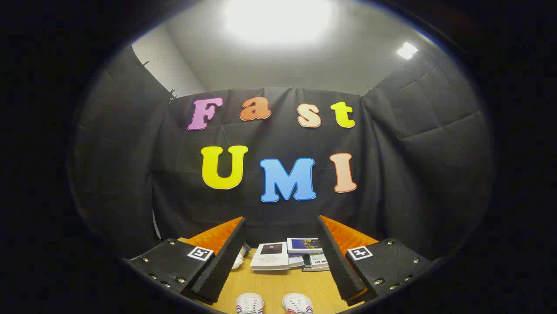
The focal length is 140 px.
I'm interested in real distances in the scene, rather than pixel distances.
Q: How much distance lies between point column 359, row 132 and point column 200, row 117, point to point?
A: about 1.251m
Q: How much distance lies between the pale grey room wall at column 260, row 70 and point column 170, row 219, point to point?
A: about 2.769m
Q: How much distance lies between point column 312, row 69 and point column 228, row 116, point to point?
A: about 2.004m
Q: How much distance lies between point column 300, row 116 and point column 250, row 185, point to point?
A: about 0.663m
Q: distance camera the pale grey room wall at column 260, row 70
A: about 2.060m
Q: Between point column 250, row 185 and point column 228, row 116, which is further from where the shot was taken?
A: point column 228, row 116
